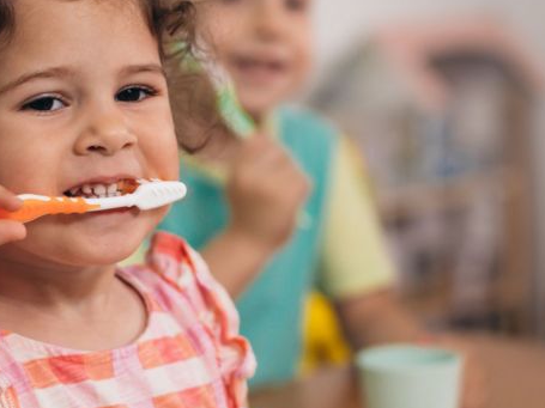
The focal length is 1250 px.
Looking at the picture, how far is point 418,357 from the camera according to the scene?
1.02 metres

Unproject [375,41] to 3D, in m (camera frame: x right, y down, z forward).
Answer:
(0.22, -0.34, 2.62)

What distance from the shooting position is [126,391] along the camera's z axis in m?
0.73

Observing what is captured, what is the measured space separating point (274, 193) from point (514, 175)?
227 centimetres

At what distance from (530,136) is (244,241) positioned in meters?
2.34

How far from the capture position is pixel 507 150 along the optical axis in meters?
3.22

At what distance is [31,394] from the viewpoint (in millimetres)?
679

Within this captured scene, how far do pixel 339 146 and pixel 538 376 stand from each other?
0.40 meters

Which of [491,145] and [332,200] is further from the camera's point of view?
[491,145]

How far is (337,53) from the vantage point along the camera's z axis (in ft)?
9.07

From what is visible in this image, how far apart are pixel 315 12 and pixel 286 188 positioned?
1724 millimetres

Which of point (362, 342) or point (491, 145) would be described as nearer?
point (362, 342)

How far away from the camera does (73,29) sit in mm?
698

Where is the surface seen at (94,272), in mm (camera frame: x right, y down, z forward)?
(-108, 41, 750)

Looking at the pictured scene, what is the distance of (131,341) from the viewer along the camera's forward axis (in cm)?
76

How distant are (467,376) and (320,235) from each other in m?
0.38

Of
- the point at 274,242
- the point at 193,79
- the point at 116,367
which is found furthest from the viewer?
the point at 274,242

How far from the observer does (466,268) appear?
3.04m

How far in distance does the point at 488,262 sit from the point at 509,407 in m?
2.01

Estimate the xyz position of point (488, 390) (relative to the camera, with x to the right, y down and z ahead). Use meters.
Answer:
(0.21, 0.18, 1.19)

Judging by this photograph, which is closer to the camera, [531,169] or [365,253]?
[365,253]

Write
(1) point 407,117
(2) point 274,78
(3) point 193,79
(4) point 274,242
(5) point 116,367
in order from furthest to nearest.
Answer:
(1) point 407,117, (2) point 274,78, (4) point 274,242, (3) point 193,79, (5) point 116,367

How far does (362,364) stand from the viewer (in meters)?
0.99
